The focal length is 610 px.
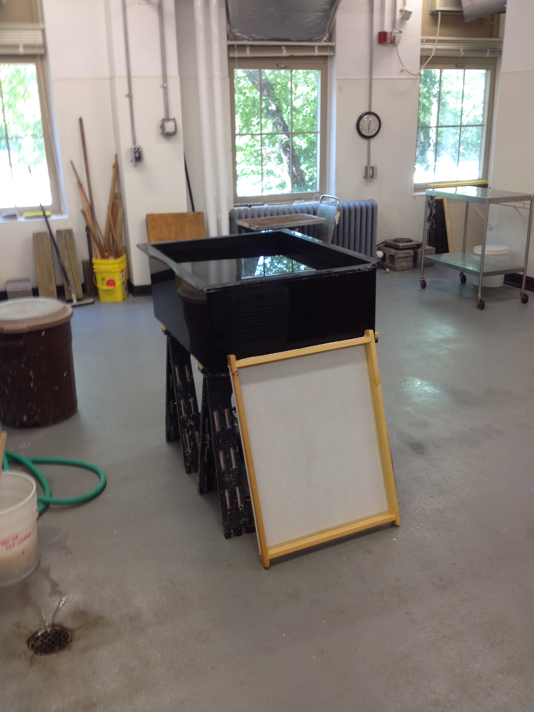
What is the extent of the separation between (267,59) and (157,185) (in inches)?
66.9

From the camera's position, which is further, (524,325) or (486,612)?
(524,325)

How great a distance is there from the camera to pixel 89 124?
5.45m

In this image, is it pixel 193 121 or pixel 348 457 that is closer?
pixel 348 457

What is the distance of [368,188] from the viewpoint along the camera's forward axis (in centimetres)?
656

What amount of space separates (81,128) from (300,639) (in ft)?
16.0

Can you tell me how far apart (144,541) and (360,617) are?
879 mm

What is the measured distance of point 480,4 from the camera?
20.2ft

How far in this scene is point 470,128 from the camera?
7.07m

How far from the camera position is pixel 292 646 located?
1.86 m

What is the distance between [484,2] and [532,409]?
4.79 meters

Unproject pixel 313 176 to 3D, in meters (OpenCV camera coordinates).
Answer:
(0.49, -1.91, 6.52)

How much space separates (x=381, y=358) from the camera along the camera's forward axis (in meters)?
4.09

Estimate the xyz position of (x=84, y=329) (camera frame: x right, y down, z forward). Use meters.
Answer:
(-1.45, -0.21, 4.86)

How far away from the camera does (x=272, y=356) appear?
2203 mm

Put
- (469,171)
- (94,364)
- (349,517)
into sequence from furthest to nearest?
(469,171), (94,364), (349,517)

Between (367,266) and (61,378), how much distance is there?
5.97ft

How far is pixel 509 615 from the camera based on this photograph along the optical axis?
1960 mm

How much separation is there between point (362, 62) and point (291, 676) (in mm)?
5906

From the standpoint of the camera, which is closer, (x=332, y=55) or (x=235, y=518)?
(x=235, y=518)

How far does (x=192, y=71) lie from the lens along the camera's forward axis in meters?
5.55

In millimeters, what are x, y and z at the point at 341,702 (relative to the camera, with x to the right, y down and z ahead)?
(204, 951, 1677)

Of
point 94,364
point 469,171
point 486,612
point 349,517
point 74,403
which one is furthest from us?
point 469,171
